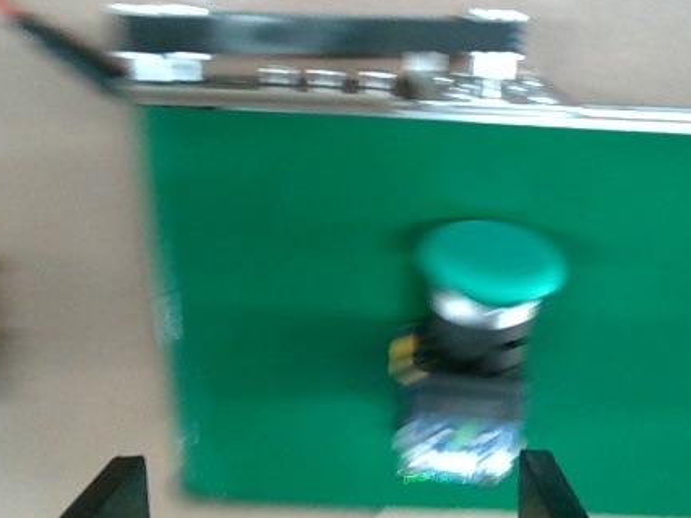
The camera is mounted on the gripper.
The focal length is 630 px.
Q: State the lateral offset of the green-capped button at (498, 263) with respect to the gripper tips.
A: right by 4.6 centimetres
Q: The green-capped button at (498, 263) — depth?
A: ~18.6 centimetres
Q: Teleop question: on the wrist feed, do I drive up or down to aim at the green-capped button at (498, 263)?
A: up
